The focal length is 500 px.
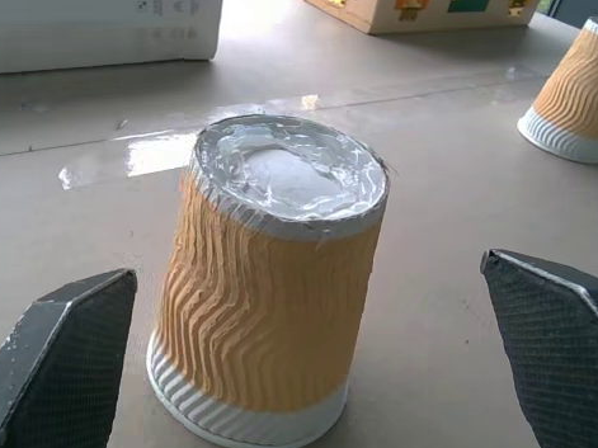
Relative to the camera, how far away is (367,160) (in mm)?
142

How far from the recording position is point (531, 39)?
0.645 m

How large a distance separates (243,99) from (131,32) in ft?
0.295

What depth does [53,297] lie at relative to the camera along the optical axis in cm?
7.7

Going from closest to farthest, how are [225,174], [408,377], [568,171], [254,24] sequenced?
[225,174] → [408,377] → [568,171] → [254,24]

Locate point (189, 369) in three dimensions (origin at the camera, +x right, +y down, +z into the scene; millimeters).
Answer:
(-33, 44, 146)

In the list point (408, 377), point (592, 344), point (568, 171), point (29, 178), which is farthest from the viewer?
point (568, 171)

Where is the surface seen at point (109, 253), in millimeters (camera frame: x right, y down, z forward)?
(-80, 12, 206)

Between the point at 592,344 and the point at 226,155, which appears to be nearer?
the point at 592,344

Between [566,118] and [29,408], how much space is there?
1.325ft

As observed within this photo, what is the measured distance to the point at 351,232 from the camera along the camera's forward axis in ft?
0.418

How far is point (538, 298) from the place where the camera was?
0.083 meters

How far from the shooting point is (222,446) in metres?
0.148

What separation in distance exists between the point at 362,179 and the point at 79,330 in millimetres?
85

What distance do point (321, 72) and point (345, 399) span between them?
0.319 m

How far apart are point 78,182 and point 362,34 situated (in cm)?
38.7

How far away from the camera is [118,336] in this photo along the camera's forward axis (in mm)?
89

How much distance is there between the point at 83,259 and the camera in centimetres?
20.0

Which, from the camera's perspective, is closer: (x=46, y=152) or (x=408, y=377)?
(x=408, y=377)

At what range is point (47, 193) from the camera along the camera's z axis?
0.751 feet

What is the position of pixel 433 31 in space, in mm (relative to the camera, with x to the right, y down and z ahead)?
(153, -220, 594)

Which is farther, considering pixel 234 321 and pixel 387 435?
pixel 387 435
